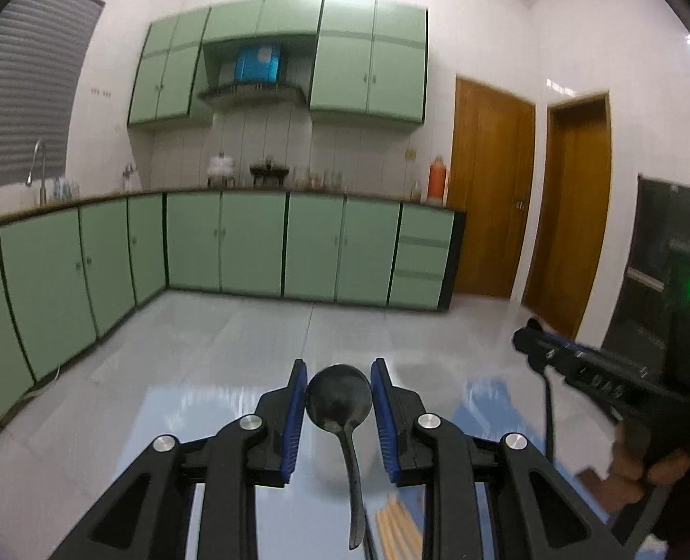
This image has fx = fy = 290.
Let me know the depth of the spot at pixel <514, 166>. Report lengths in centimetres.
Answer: 223.3 centimetres.
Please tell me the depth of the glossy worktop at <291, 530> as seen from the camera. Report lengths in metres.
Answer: 0.197 metres.
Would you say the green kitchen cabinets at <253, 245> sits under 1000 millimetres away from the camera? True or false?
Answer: False.
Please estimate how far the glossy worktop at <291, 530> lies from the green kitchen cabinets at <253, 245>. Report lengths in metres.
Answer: 1.848 metres.
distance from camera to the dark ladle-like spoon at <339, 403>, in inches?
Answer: 4.5 inches.
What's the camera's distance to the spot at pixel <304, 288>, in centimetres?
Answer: 199.3 centimetres.
